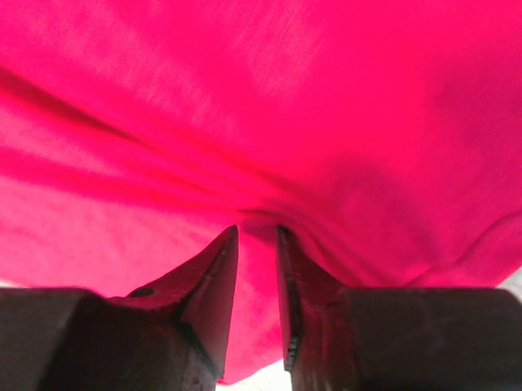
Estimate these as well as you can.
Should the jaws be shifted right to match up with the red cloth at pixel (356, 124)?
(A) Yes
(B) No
(A) Yes
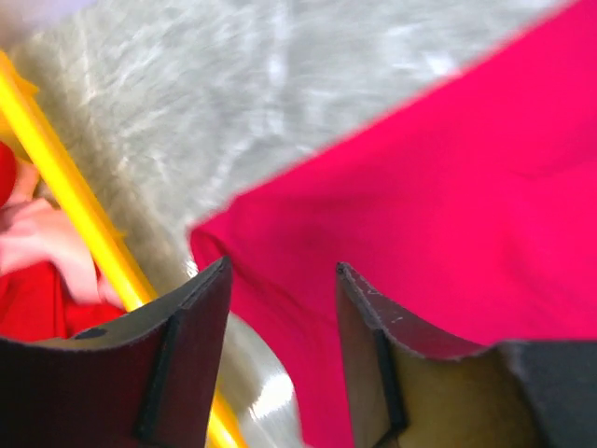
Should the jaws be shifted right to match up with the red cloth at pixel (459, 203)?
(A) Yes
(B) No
(A) Yes
